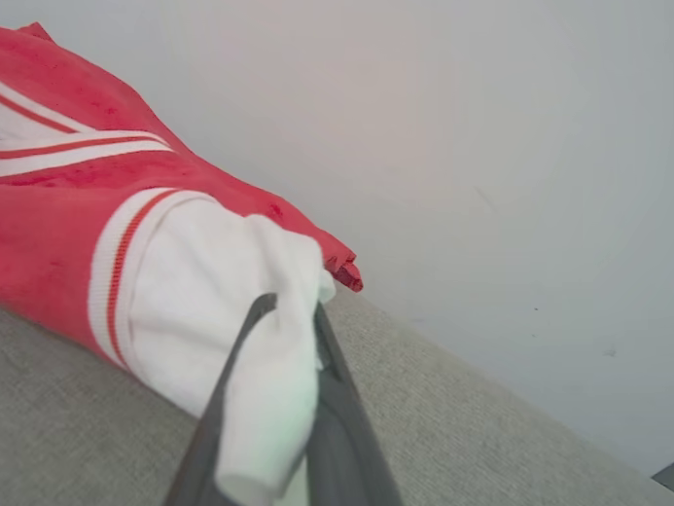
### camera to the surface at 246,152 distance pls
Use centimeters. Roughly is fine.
It's roughly 47 centimeters from the lens.

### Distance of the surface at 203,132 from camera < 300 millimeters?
no

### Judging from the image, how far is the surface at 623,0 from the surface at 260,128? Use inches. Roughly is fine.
My estimate is 11 inches.

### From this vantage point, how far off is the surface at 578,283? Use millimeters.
387 millimeters.

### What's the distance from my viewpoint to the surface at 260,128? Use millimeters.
Its depth is about 451 millimeters.

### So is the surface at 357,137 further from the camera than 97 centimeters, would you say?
no

